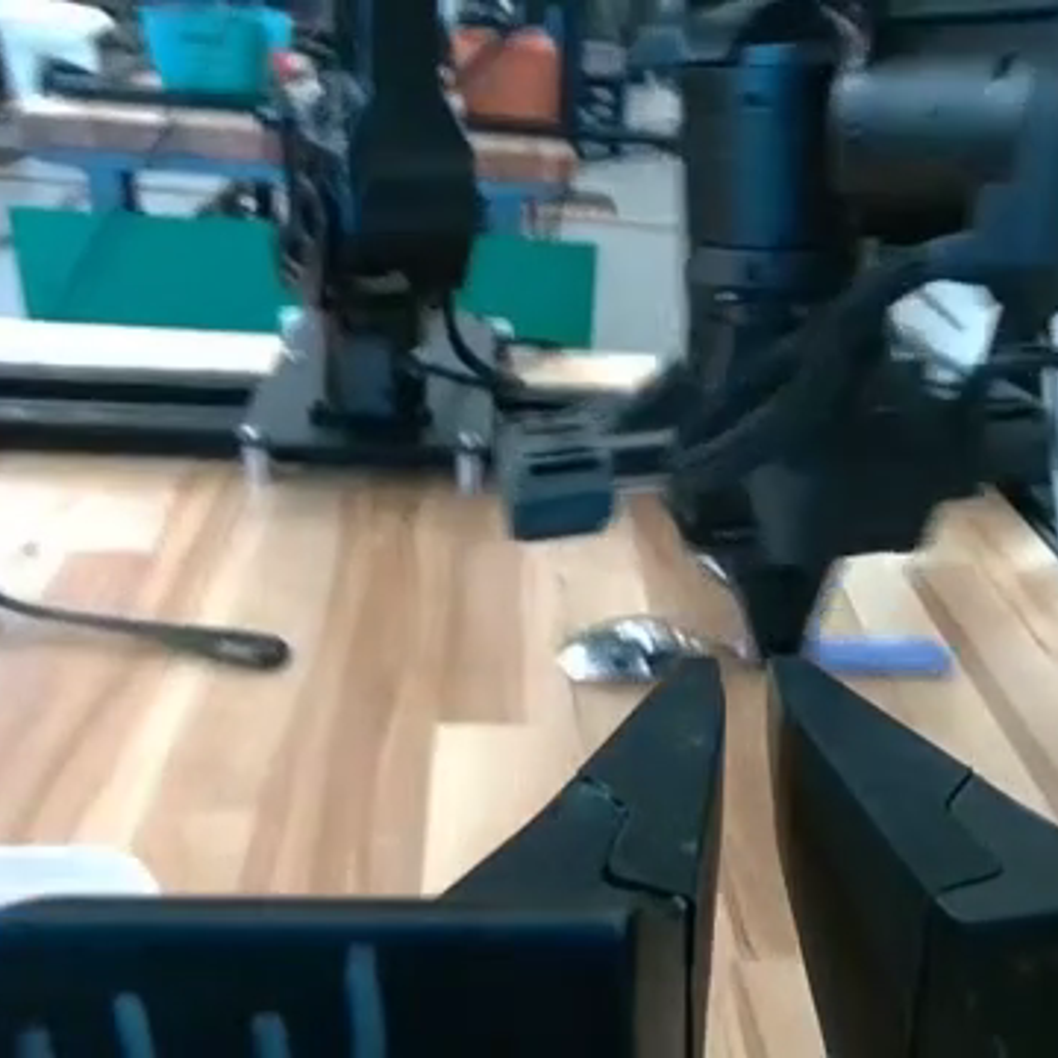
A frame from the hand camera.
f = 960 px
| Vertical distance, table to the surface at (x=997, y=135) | 22.4cm |
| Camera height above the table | 24.7cm |
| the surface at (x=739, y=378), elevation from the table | 14.8cm |
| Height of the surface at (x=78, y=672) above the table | 0.0cm |
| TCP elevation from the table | 17.5cm |
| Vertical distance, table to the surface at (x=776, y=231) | 18.8cm |
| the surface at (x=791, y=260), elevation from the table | 18.1cm |
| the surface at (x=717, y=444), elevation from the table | 13.0cm |
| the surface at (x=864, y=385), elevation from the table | 15.9cm |
